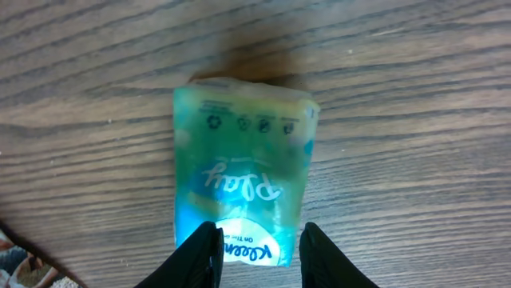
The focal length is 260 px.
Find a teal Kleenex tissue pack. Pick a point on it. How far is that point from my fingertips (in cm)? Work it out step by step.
Where the fingertips would meet: at (253, 236), depth ≈ 9.5 cm
Teal Kleenex tissue pack: at (239, 183), depth ≈ 9.6 cm
Ahead = object depth - fingertip depth = 9.6 - 9.5 = 0.1 cm
Right of the fingertips ≈ -0.5 cm
Down from the fingertips ≈ -1.9 cm
Distance = sqrt(ahead^2 + right^2 + down^2) = sqrt(0.1^2 + (-0.5)^2 + (-1.9)^2) = 2.0 cm
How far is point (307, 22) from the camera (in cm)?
10.2
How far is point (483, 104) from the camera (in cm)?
11.3
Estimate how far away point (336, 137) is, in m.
0.119
